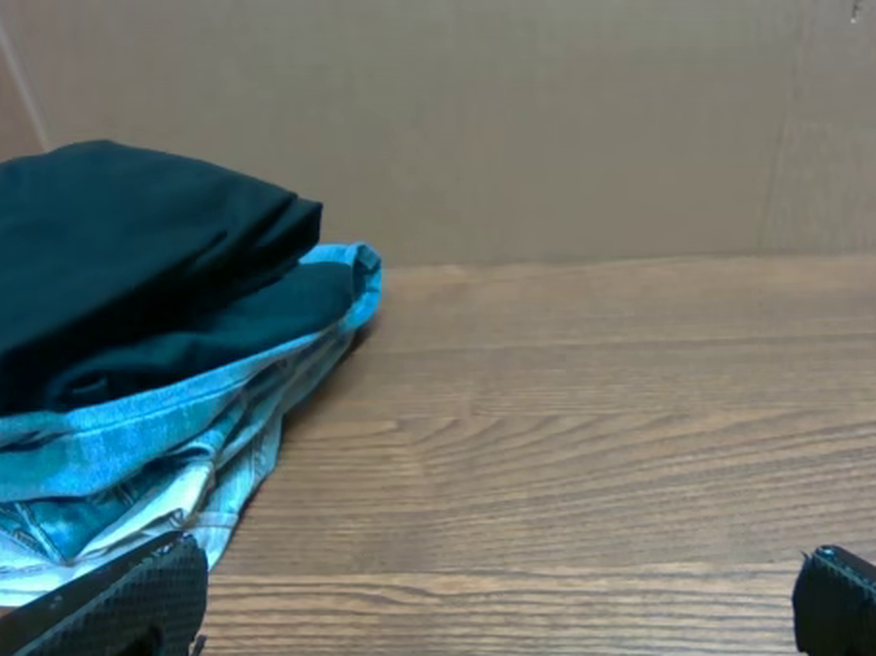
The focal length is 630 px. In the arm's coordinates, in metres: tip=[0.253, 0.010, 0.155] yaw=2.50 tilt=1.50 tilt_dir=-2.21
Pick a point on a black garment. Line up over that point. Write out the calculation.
Black garment: at (62, 243)
Spot straight below the gripper: below the picture
Error right in the picture ≈ -0.217 m
Error up in the picture ≈ 0.216 m
Picture right, in the arm's axes = (cos(yaw), sin(yaw)) = (cos(2.50), sin(2.50)) = (-0.801, 0.598)
Picture up, in the arm's axes = (-sin(yaw), cos(yaw)) = (-0.598, -0.801)
Move = error right × picture right + error up × picture up = -0.217 × (-0.801, 0.598) + 0.216 × (-0.598, -0.801) = (0.045, -0.303) m
New position = tip + move = (0.253, 0.010) + (0.045, -0.303) = (0.298, -0.293) m
Length of the move = √(0.045² + (-0.303)²) = 0.306 m
Lined up before moving (within 0.02 m)? 0.306 ≥ 0.02, so no
